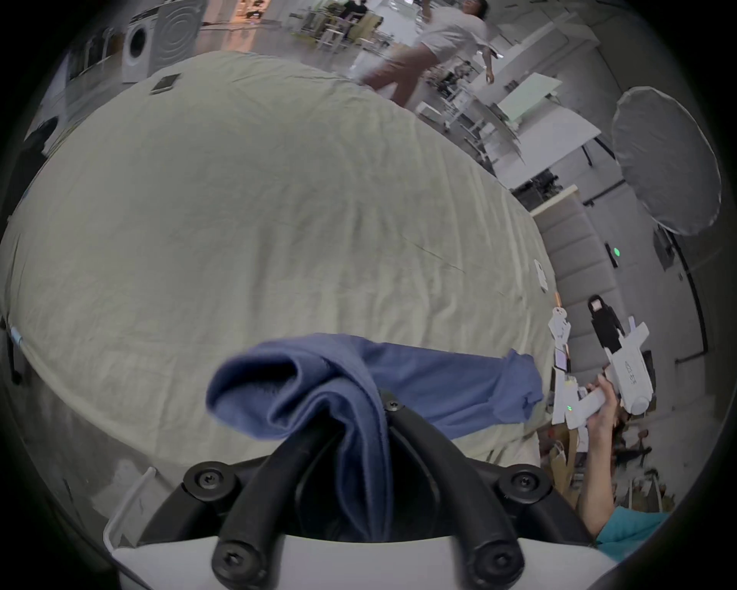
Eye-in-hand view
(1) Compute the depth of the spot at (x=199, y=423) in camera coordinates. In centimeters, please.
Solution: 15.7 cm
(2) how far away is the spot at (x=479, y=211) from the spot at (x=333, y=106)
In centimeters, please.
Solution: 55.1 cm
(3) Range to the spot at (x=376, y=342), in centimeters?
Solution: 28.9 cm
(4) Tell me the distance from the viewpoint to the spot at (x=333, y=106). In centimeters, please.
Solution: 45.7 cm
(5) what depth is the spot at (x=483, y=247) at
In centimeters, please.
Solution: 54.2 cm
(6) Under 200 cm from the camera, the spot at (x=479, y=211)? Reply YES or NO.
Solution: YES
